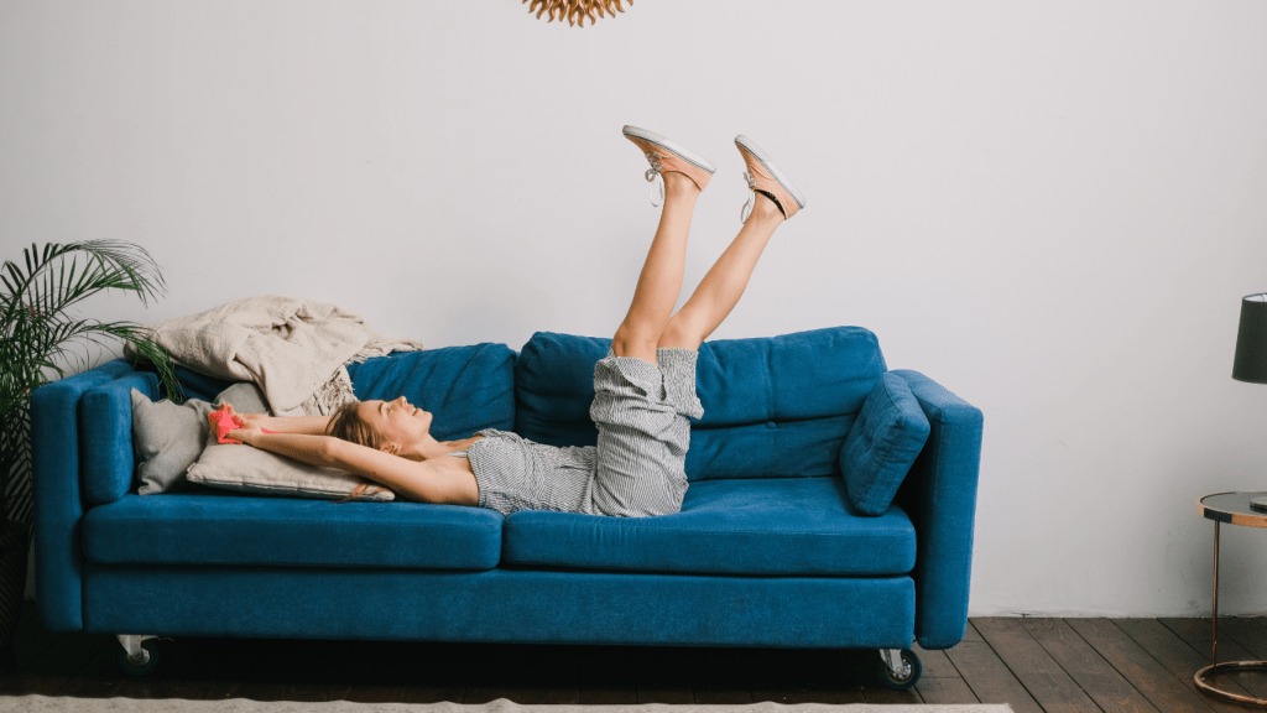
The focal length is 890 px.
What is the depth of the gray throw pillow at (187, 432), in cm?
209.4
